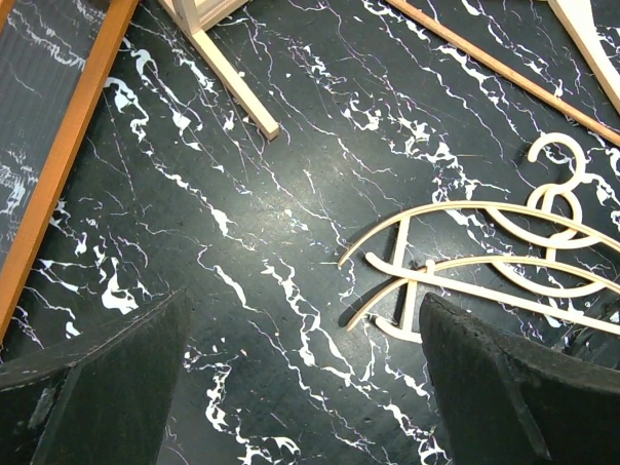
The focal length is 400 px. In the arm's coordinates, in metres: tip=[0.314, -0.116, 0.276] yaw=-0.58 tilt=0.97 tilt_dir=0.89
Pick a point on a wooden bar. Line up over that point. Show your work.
Wooden bar: at (10, 282)
Where the gripper would land: (270, 290)
Gap right in the picture ≈ -0.234 m
Gap up in the picture ≈ 0.007 m
Picture right, in the arm's axes = (cos(yaw), sin(yaw)) = (cos(-0.58), sin(-0.58)) = (0.836, -0.548)
Picture up, in the arm's axes = (-sin(yaw), cos(yaw)) = (0.548, 0.836)
Move = gap right × picture right + gap up × picture up = -0.234 × (0.836, -0.548) + 0.007 × (0.548, 0.836) = (-0.192, 0.134) m
Goal = tip + move = (0.314, -0.116) + (-0.192, 0.134) = (0.122, 0.018) m
Length of the move = √((-0.192)² + 0.134²) = 0.234 m
Already lined up (within 0.02 m)? 0.234 ≥ 0.02, so no
